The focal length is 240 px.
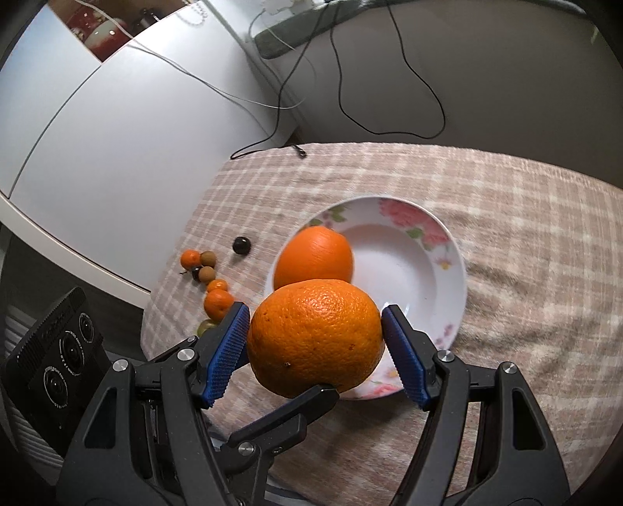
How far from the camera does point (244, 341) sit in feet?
0.349

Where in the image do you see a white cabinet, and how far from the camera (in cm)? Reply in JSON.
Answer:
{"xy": [117, 156], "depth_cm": 32.2}

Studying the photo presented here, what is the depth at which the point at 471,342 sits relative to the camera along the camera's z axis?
14.7 cm

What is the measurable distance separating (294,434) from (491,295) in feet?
0.582

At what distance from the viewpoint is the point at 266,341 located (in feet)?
0.325

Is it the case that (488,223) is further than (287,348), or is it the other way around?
(488,223)

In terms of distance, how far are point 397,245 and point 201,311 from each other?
27.1 centimetres

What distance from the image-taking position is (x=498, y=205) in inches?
7.19

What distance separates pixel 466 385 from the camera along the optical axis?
5.6 centimetres

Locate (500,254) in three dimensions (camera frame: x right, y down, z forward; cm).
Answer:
(16.5, 0.7, 16.5)

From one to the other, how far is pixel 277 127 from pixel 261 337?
65.7 centimetres

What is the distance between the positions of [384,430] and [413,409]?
0.029 meters

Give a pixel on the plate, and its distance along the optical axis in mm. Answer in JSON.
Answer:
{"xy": [448, 280], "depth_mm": 158}

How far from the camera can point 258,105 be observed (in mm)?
555

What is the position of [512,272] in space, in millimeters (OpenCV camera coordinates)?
(170, 22, 152)

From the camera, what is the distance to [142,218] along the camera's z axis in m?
0.396

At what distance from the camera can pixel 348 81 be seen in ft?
1.495

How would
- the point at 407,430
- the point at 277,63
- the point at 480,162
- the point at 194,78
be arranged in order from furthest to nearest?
the point at 277,63
the point at 194,78
the point at 480,162
the point at 407,430

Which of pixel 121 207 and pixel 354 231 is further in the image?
pixel 121 207
